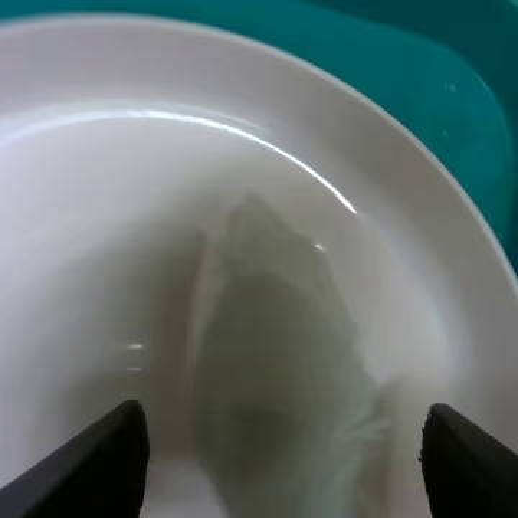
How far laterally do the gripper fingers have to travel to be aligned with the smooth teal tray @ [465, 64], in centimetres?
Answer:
Roughly 5.1 cm right.
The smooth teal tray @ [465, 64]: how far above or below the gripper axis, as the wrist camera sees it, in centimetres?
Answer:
Shift 6.6 cm up to line up.
